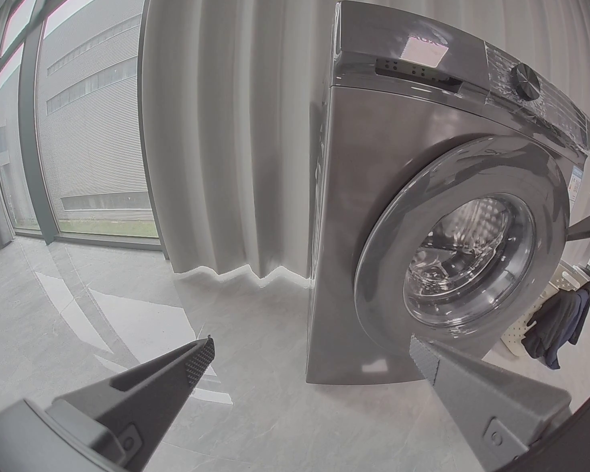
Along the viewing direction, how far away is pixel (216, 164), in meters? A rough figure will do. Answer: 0.79 m
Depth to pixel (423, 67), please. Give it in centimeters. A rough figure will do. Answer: 18 cm
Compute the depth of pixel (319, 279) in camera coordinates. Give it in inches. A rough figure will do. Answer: 14 in
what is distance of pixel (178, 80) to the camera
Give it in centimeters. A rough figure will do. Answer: 63 cm
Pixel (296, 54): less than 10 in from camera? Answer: no
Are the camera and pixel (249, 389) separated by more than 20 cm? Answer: yes
